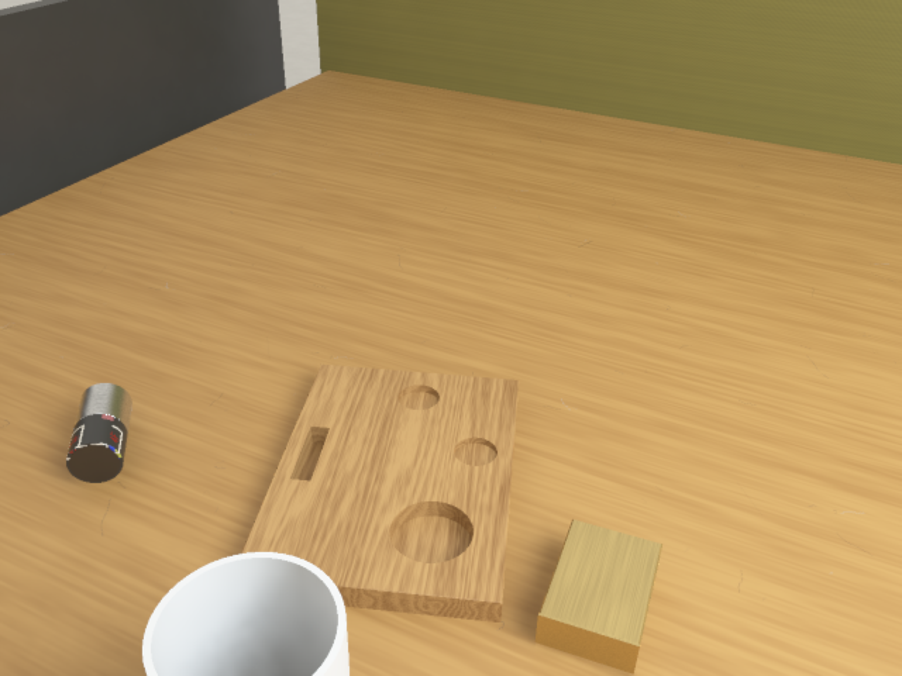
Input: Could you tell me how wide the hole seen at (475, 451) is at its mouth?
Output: 22 millimeters
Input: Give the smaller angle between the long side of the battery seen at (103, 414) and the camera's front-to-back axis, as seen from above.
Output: 13°
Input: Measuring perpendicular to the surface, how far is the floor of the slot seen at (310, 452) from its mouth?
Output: 11 millimeters
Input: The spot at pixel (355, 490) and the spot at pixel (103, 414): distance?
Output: 136 millimeters
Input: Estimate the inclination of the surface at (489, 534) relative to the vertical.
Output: 90°
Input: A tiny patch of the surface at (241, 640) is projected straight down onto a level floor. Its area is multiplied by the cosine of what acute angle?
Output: 88°
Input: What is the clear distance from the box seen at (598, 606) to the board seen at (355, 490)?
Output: 16 millimeters
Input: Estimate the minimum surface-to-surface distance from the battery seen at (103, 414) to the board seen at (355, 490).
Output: 76 millimeters
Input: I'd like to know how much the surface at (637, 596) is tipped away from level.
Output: 0°
